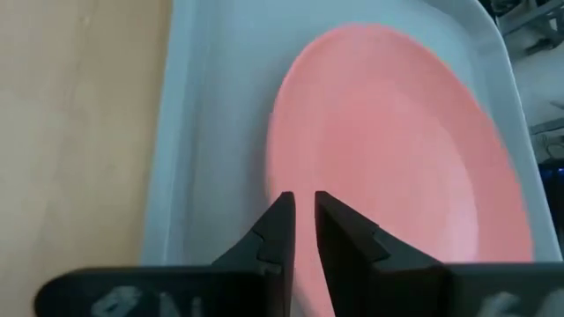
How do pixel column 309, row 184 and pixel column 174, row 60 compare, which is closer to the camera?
pixel column 174, row 60
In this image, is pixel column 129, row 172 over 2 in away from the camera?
yes
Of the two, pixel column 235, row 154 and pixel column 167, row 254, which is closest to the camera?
pixel column 167, row 254
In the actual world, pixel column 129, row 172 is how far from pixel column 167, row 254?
~1.7 in
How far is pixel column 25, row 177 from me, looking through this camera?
~4.6 in
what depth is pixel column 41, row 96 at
~5.0 in
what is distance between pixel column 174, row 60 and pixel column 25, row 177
~3.3 in
